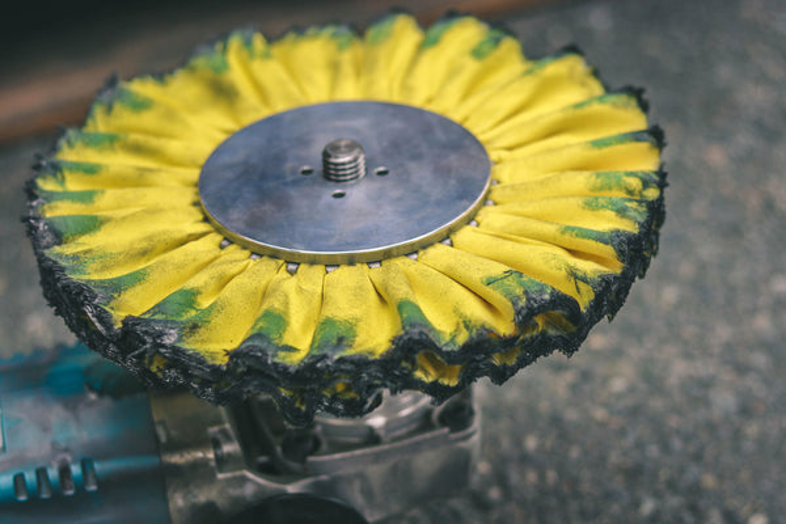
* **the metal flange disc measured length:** 10.0 centimetres.
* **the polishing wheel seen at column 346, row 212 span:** 21.1 centimetres.
